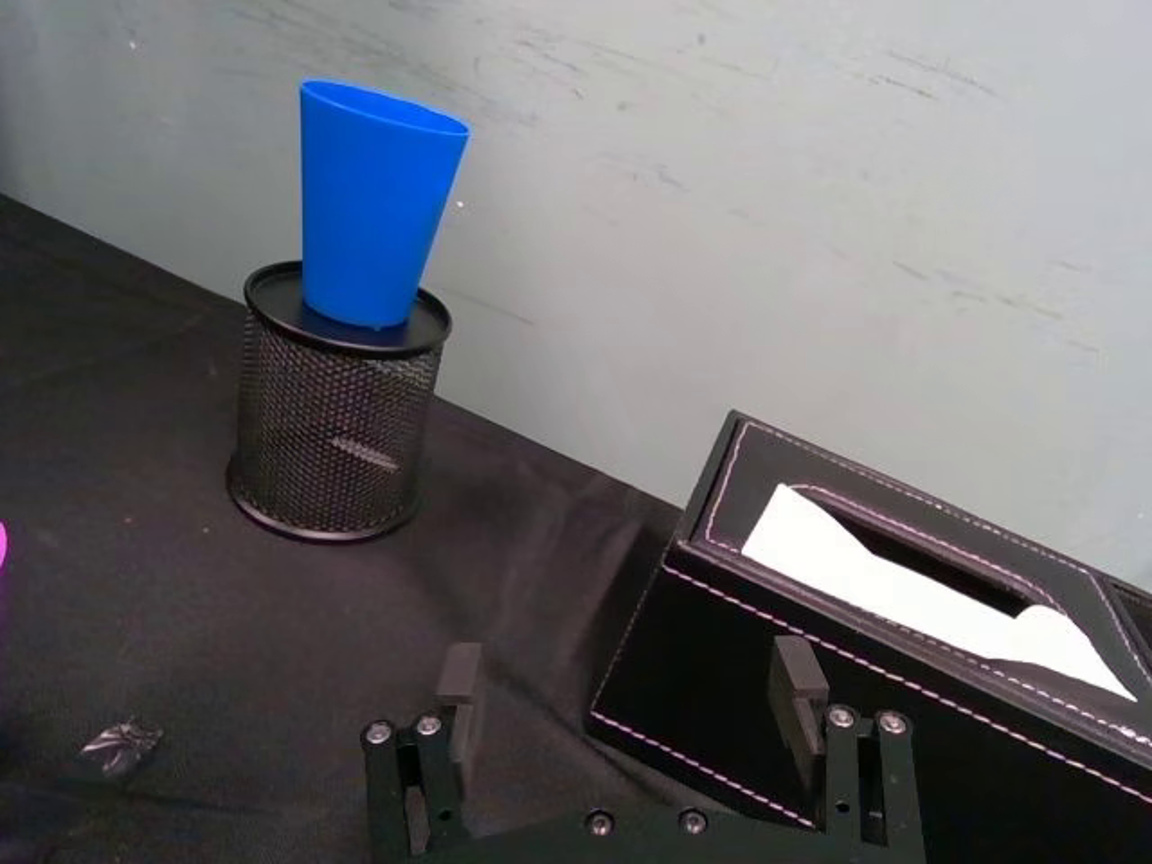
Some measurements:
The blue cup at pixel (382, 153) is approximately 51 mm in width.
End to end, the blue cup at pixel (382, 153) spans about 95 mm.
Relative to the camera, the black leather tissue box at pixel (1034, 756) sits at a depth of 212 mm.
